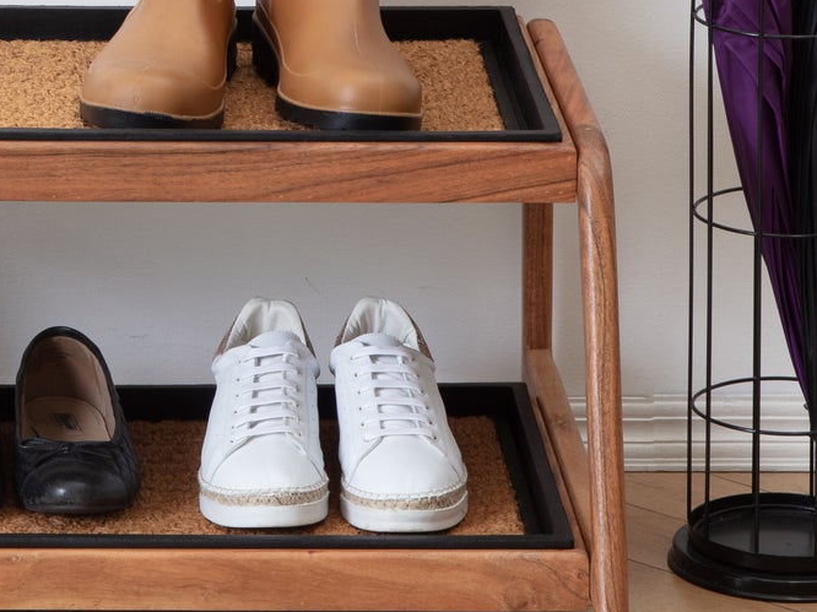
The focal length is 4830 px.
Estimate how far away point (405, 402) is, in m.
3.509
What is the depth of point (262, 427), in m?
3.516
